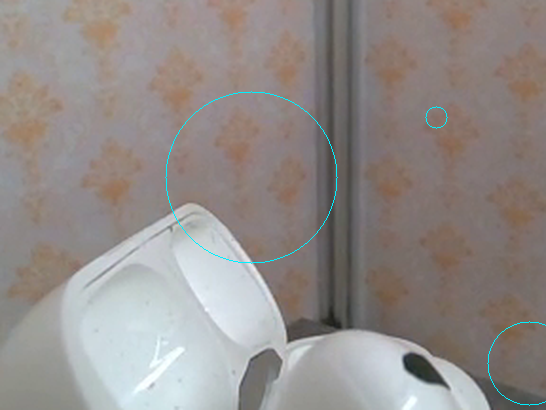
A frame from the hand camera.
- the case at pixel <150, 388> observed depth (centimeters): 6.2
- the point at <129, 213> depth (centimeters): 61.6
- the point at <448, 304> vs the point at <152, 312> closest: point at <152, 312>
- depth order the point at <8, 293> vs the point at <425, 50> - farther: point at <425, 50>
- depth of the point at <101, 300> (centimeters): 6.5
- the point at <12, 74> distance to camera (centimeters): 51.3
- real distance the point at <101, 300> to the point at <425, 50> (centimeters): 68.6
